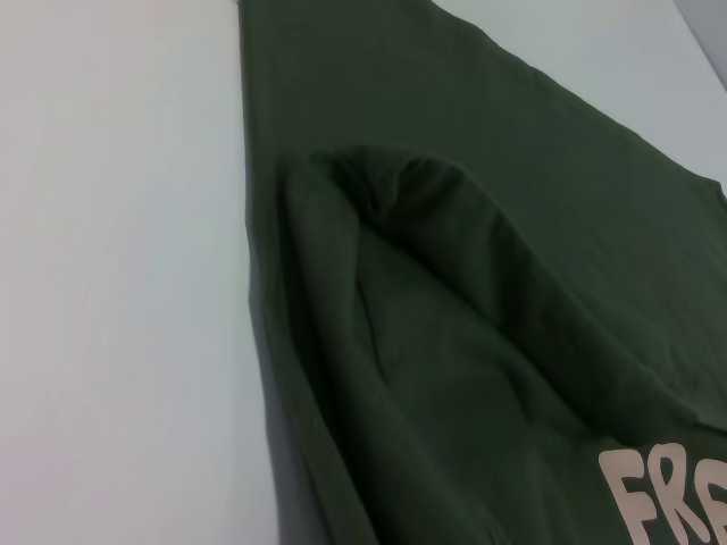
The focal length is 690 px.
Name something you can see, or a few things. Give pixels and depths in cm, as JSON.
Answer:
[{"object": "shirt", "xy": [477, 285], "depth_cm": 32.4}]

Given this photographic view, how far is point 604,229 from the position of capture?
1.510 ft

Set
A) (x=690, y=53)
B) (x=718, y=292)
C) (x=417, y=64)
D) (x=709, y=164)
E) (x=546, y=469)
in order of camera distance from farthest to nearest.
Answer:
1. (x=690, y=53)
2. (x=709, y=164)
3. (x=718, y=292)
4. (x=417, y=64)
5. (x=546, y=469)

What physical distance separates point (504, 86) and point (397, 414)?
0.303 meters

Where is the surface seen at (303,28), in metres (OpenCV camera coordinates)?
(-0.027, -0.129, 0.360)

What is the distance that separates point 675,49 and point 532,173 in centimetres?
60.3

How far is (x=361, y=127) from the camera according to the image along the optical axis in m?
0.349

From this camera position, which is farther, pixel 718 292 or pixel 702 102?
pixel 702 102

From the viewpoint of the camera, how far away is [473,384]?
289 millimetres

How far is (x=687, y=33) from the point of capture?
101.2 centimetres

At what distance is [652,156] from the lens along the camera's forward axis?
0.592 m

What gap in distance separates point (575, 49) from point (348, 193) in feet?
1.376

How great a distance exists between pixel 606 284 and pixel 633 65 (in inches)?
16.26

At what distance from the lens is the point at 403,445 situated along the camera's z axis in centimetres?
24.0

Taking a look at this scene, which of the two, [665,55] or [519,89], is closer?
[519,89]

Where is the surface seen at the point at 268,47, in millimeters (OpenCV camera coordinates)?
(-42, -110, 331)

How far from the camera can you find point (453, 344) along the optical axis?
11.62 inches

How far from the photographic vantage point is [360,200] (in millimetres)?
309
